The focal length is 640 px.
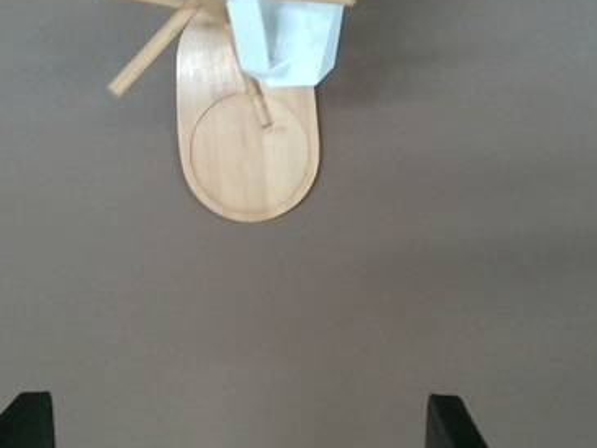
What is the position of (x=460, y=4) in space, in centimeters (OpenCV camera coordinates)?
(15.6, -21.3, 60.6)

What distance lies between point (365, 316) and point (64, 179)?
33.9cm

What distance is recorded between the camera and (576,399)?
681mm

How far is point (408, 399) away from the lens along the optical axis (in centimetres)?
68.0

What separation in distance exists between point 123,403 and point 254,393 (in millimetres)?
141

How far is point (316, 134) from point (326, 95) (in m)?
0.040

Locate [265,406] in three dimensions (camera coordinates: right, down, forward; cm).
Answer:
(-3.5, 19.3, 68.2)

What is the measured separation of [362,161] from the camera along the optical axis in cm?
63.4

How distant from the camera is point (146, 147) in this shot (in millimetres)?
631

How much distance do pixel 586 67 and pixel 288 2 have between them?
1.225 ft

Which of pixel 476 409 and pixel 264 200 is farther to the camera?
pixel 476 409

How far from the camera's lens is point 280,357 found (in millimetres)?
672

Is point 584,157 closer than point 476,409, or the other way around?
point 584,157

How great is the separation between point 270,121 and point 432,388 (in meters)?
0.326

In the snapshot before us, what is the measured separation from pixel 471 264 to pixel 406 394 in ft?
0.508

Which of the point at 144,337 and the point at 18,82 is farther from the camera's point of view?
the point at 144,337

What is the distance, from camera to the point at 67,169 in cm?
63.4

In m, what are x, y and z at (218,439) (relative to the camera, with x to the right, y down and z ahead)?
(-0.086, 0.230, 0.688)

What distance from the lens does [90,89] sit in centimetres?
62.0

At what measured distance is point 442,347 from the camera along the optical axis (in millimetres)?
670

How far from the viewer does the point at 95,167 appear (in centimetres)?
63.4
